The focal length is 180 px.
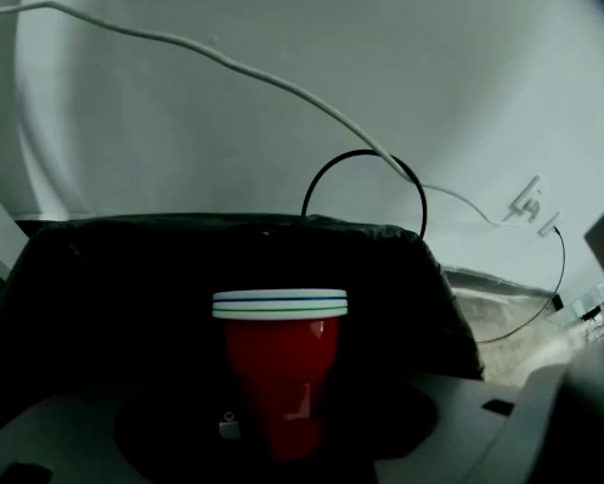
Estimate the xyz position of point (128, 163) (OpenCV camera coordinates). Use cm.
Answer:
(-26.1, -13.1, 20.7)

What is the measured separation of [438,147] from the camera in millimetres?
224

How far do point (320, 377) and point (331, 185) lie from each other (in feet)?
0.844

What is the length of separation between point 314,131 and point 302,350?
0.772 feet

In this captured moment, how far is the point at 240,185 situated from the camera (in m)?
0.266

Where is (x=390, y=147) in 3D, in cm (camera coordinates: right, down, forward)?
(12.0, -12.9, 23.0)

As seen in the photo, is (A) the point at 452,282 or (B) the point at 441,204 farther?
(A) the point at 452,282

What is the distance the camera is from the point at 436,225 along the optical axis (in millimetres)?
343

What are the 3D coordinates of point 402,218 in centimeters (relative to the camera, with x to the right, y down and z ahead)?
(18.8, -4.7, 32.7)

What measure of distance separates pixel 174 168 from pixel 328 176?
0.746ft

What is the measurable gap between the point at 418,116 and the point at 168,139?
12.65 inches

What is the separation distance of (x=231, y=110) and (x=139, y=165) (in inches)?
6.71

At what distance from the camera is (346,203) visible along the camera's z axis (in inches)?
11.92

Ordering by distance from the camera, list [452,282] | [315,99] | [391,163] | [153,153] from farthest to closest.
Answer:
1. [452,282]
2. [153,153]
3. [391,163]
4. [315,99]

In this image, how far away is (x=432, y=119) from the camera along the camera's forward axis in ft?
0.643

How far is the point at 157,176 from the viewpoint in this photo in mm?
235

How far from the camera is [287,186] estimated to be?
10.82 inches

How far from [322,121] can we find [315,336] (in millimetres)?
231

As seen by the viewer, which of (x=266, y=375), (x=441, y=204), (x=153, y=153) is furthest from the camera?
(x=441, y=204)

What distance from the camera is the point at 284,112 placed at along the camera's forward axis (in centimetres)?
19.5

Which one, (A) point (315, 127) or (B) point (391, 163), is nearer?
(B) point (391, 163)

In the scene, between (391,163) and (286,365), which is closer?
(286,365)

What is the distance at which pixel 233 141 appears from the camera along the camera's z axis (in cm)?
21.6
